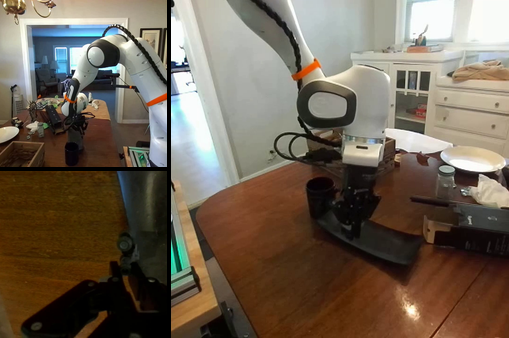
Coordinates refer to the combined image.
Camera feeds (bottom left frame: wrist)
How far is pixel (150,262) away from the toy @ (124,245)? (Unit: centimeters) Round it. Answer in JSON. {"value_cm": 7}
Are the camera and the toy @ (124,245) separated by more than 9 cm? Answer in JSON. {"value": true}
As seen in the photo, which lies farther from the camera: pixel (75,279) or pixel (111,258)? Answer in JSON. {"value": "pixel (75,279)"}
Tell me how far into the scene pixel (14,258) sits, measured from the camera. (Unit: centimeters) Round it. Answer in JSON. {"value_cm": 28}
